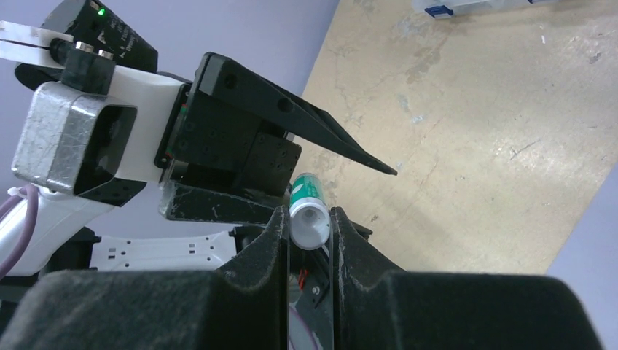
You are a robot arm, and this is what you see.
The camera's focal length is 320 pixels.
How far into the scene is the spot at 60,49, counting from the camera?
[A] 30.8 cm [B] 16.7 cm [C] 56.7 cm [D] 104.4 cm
B
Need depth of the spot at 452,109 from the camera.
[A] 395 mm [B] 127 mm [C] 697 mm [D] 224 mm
A
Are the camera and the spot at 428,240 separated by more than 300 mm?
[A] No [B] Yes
B
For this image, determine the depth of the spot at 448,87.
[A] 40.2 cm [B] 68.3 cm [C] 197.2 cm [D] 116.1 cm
A
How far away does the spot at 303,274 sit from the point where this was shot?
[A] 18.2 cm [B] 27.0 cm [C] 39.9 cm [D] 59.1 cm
D
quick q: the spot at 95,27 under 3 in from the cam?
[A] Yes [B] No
B
